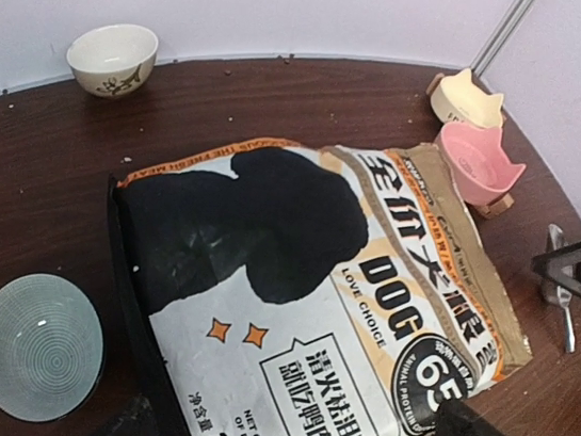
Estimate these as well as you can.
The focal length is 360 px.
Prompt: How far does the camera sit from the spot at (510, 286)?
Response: 40.8 cm

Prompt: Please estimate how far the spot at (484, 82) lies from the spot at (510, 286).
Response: 58.4 cm

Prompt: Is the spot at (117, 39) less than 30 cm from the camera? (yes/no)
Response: No

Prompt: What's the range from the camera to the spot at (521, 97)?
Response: 67.8 cm

